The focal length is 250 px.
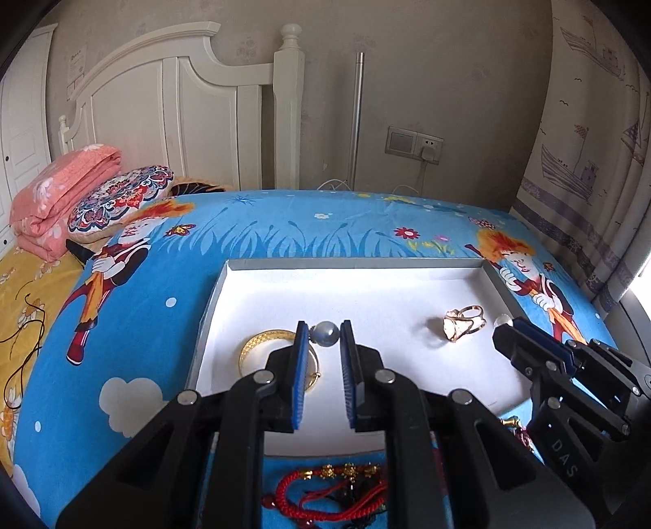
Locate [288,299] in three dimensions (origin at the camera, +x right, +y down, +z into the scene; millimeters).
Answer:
(-33, 29, 230)

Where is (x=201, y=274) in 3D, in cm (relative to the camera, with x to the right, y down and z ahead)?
(-13.9, 0.7, 25.9)

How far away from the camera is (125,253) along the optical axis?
0.272 meters

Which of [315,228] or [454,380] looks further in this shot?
[315,228]

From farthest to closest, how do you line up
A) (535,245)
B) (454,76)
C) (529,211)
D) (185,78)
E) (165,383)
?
1. (185,78)
2. (454,76)
3. (529,211)
4. (535,245)
5. (165,383)

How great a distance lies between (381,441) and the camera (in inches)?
5.50

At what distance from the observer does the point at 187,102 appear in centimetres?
62.4

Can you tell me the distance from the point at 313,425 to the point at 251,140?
783mm

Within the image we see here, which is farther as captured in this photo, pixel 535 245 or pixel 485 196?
pixel 485 196

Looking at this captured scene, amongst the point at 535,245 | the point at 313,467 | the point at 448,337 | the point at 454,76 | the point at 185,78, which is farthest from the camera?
the point at 185,78

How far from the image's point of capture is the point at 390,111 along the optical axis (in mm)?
622

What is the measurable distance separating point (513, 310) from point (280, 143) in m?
0.706

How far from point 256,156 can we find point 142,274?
605mm

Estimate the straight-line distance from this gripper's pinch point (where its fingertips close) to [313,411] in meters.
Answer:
0.071

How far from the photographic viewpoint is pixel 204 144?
0.718m

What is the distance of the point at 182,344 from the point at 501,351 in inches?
9.65

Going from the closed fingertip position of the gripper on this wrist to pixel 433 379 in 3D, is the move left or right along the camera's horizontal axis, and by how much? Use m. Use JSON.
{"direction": "right", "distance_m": 0.089}

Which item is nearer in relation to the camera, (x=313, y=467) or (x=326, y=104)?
(x=313, y=467)

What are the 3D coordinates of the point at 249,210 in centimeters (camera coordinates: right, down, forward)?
(-11.4, -8.7, 36.5)

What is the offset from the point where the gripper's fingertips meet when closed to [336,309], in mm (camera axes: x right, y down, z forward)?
(11, 3, 97)

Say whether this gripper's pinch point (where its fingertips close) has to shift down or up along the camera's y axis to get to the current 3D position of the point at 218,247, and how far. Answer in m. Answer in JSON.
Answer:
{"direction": "up", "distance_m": 0.061}

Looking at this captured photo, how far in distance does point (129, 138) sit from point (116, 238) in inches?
32.24

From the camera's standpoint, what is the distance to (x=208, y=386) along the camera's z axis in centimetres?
15.3

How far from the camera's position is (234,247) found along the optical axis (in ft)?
0.995

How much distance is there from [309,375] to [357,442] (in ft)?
0.203

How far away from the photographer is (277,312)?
0.717 ft

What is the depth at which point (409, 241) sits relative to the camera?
33.7 centimetres
